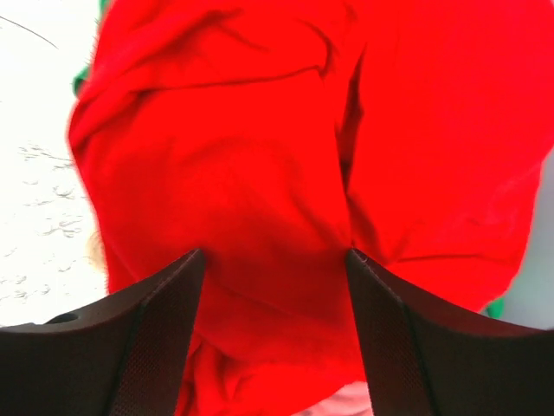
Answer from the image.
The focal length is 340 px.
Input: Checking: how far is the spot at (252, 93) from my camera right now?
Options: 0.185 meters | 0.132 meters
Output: 0.132 meters
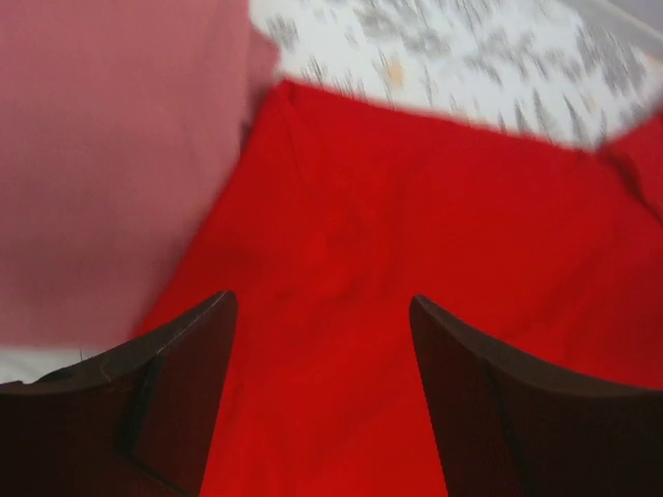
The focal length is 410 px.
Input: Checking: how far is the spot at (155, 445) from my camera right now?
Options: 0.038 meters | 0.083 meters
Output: 0.083 meters
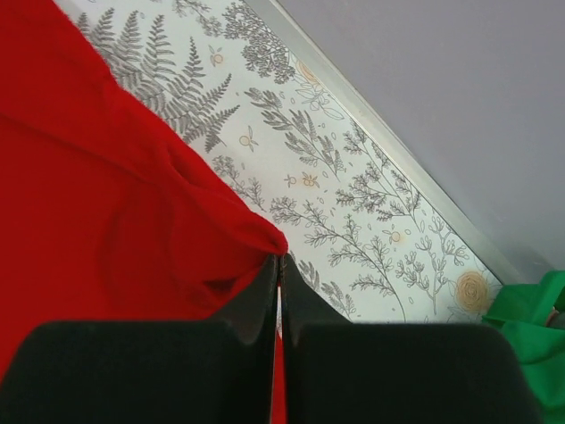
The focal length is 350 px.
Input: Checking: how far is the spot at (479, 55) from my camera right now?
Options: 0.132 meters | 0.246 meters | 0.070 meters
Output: 0.246 meters
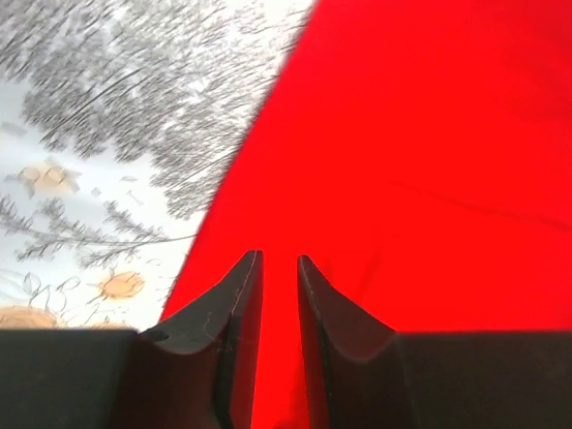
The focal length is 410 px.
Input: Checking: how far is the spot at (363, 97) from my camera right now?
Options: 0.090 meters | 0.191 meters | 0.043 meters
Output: 0.191 meters
